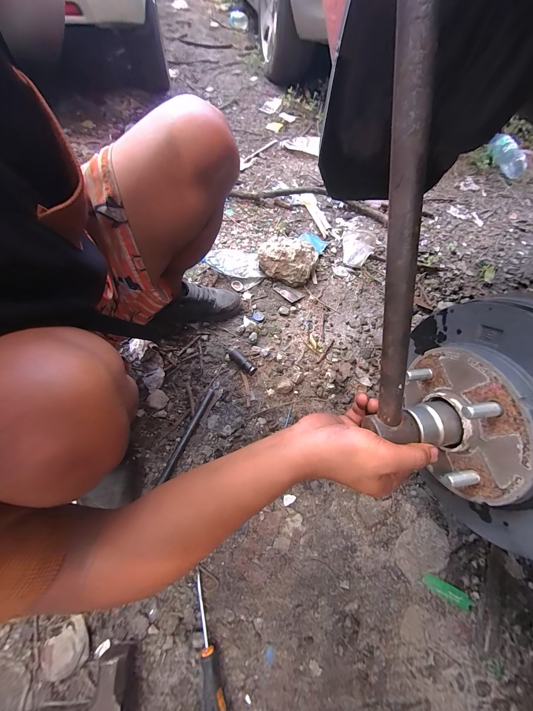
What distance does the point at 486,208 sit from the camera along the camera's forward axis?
97.6 cm

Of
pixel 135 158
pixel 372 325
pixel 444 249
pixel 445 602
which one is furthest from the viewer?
pixel 444 249

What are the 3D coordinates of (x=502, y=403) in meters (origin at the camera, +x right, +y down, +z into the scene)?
(0.186, 0.038, 0.199)

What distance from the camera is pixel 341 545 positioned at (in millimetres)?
455

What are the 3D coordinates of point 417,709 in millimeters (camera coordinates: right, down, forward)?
(215, 503, 360)

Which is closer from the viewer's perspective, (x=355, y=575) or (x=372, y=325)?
(x=355, y=575)

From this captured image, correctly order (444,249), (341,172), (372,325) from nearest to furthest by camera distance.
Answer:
(341,172) < (372,325) < (444,249)

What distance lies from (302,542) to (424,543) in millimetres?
215

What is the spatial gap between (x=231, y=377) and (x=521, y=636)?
0.664m

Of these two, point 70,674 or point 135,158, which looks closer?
point 135,158

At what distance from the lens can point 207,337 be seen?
68.0 cm

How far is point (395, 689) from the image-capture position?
370 mm

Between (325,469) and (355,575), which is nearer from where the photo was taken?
(325,469)

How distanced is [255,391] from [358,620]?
0.429m

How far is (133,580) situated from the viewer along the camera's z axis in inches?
8.62

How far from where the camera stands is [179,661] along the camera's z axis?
0.385 metres

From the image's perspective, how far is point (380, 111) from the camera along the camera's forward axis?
30.5cm

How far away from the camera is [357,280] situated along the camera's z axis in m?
0.796

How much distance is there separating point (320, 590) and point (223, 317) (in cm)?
60.0

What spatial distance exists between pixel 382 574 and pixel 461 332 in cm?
44.1

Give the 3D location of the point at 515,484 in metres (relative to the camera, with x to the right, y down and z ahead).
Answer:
(0.192, 0.099, 0.195)

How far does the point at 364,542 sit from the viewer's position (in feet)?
1.499
